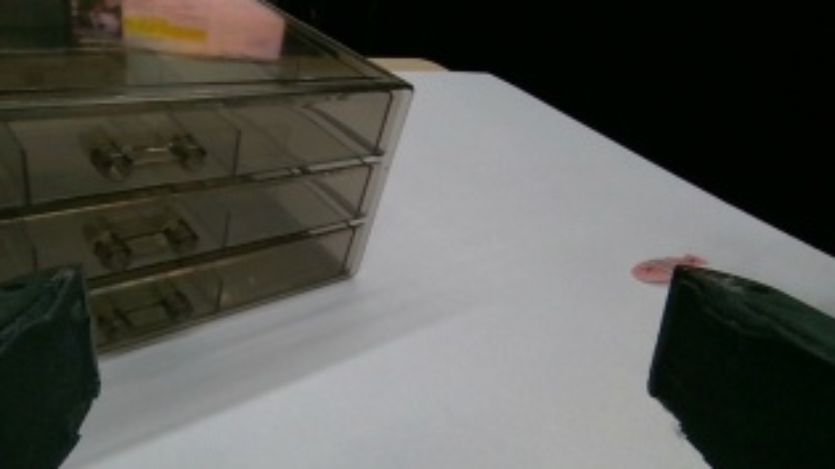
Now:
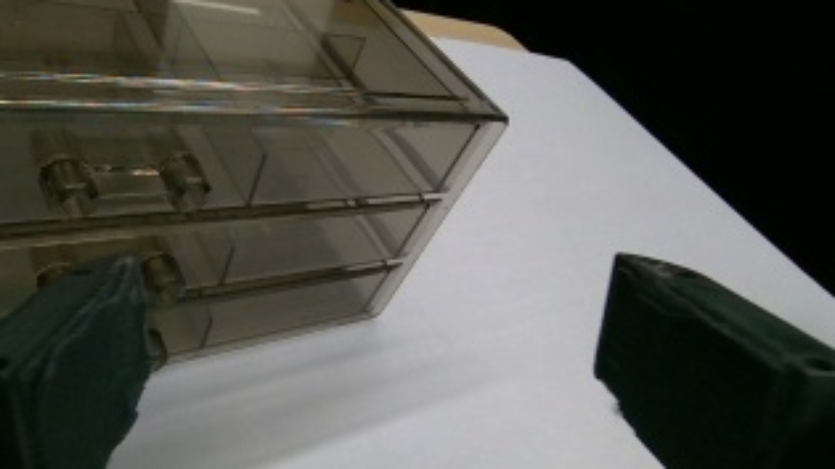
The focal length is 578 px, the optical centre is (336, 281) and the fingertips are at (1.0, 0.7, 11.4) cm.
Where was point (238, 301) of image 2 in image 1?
[239, 262]
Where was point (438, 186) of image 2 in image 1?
[374, 150]
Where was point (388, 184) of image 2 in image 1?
[332, 153]
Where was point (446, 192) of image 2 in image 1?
[382, 154]
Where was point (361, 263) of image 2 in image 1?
[329, 225]
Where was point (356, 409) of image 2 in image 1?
[350, 340]
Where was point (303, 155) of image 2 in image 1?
[266, 134]
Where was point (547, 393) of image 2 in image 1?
[509, 315]
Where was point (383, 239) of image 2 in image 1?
[341, 204]
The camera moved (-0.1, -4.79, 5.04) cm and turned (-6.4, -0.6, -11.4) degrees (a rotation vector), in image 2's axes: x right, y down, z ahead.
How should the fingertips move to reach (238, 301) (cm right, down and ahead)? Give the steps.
Same point in image 1: (239, 262)
Lens distortion: small
Without the rotation = (239, 262) rotated by (6.4, 0.6, 11.4) degrees = (256, 179)
Parallax in y = 179 - 301 = -122 px
Pixels from centre = 179 - 281 = -102 px
Depth = (focal length * move down - pixels from centre * move ahead) / parallax = (578 * (-4.79) - (-102) * 5.04) / (-122) = (-2768.62 - (-514.08)) / (-122) = -2254.54 / (-122) = 18.5 cm
Right of the camera = (x - centre x) * depth / focal length = (238 - 336) * 18.5 / 578 = -3.1 cm
Down from the camera = (y - centre y) * depth / focal length = (301 - 281) * 18.5 / 578 = 0.6 cm
From the fingertips = (right, down, depth) - fingertips = (-3.1, 0.6, 18.5) - (1.0, 0.7, 11.4) = (-4.1, -0.1, 7.1) cm
Between the fingers? no
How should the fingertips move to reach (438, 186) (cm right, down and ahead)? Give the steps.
Same point in image 1: (374, 150)
Lens distortion: small
Without the rotation = (374, 150) rotated by (6.4, 0.6, 11.4) degrees = (414, 92)
Parallax in y = 92 - 186 = -94 px
Pixels from centre = 92 - 281 = -189 px
Depth = (focal length * move down - pixels from centre * move ahead) / parallax = (578 * (-4.79) - (-189) * 5.04) / (-94) = (-2768.62 - (-952.56)) / (-94) = -1816.06 / (-94) = 19.3 cm
Right of the camera = (x - centre x) * depth / focal length = (438 - 336) * 19.3 / 578 = 3.4 cm
Down from the camera = (y - centre y) * depth / focal length = (186 - 281) * 19.3 / 578 = -3.2 cm
From the fingertips = (right, down, depth) - fingertips = (3.4, -3.2, 19.3) - (1.0, 0.7, 11.4) = (2.4, -3.9, 7.9) cm
Between the fingers? no
